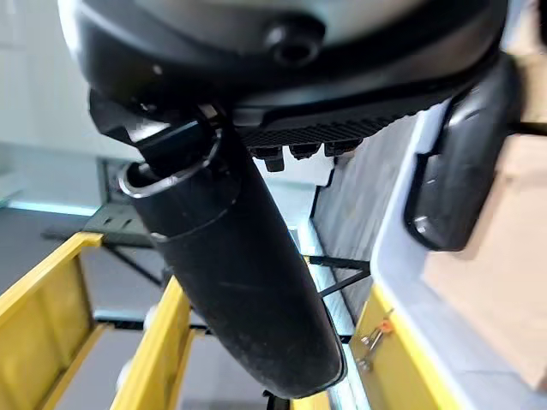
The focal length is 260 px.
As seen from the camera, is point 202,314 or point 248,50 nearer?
point 248,50

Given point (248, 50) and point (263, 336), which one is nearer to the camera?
point (248, 50)

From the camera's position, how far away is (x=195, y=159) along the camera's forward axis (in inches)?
2.35

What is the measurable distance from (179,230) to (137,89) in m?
0.03

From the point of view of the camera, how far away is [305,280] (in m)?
0.08

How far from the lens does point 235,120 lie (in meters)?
0.06

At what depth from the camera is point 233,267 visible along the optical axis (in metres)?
0.07

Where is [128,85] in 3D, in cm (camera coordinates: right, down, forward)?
(-2.8, -2.3, 5.1)

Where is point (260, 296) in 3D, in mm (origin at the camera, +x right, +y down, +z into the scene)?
(-4, 25, 69)

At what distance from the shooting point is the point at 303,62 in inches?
1.95

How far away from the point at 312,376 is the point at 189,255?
0.191 ft

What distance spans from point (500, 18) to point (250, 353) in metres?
0.10

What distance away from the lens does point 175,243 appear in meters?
0.06

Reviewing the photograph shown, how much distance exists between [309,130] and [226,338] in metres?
0.07

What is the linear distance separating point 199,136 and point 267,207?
0.95 inches

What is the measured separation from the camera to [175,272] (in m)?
0.07

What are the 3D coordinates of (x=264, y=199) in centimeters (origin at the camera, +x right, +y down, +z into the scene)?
(-0.2, -0.2, 6.8)

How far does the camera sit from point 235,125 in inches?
2.50

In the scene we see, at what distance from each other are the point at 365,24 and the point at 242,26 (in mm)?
21

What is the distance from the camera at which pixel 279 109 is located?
2.28 inches

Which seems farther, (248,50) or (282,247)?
(282,247)
